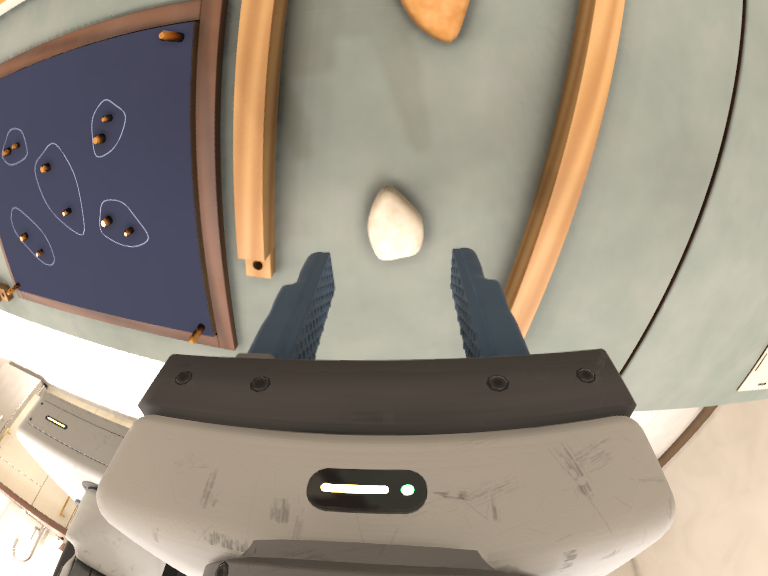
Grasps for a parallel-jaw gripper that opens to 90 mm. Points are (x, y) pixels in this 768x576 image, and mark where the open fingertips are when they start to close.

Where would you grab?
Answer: [[351, 225], [440, 215]]

